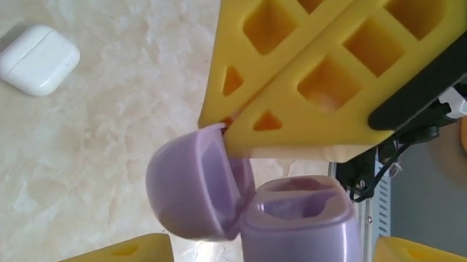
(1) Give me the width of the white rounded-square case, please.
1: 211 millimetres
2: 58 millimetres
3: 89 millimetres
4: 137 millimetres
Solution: 2
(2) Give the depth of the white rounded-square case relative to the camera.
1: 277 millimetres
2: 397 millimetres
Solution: 1
